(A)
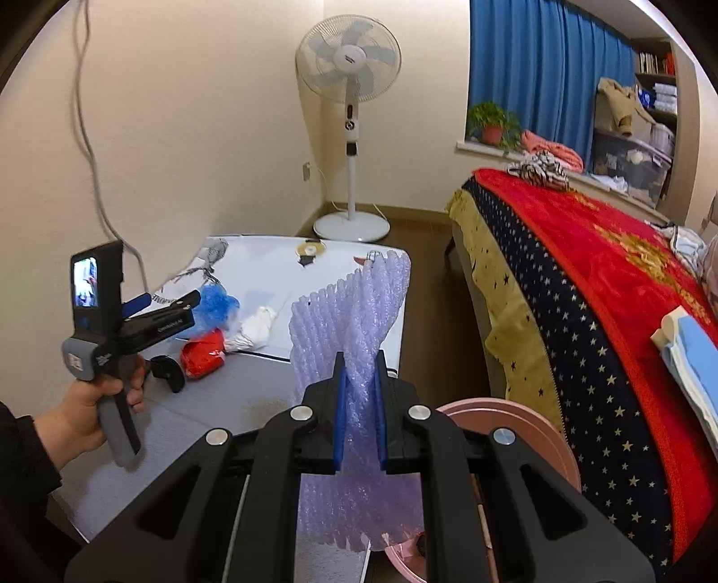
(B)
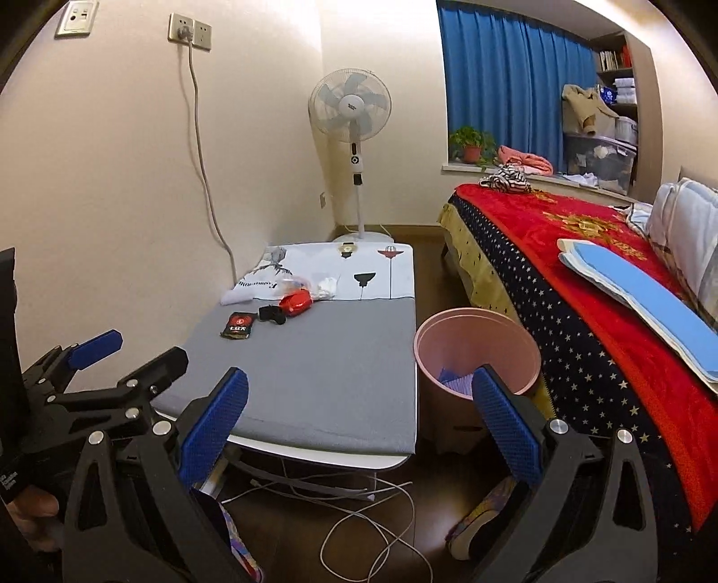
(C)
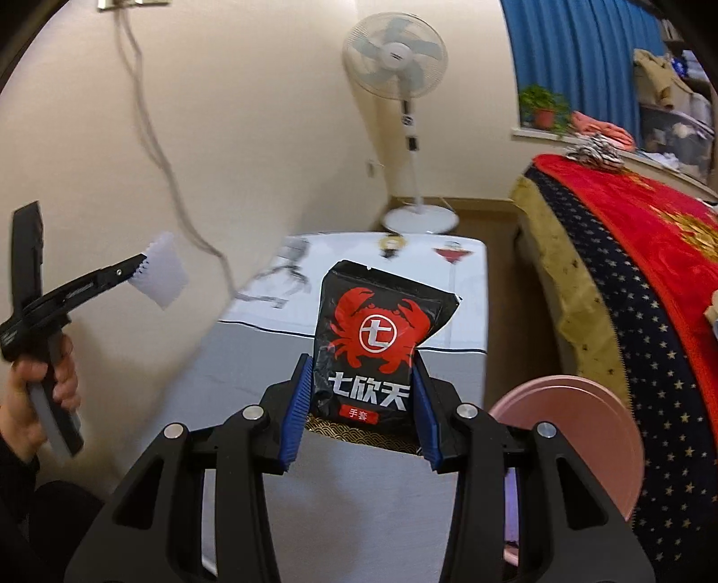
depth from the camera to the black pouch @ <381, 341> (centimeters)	11
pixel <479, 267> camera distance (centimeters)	48
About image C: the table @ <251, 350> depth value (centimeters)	41
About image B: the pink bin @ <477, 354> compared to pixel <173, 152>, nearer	pixel <173, 152>
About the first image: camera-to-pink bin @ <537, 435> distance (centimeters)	26
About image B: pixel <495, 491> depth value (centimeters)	41
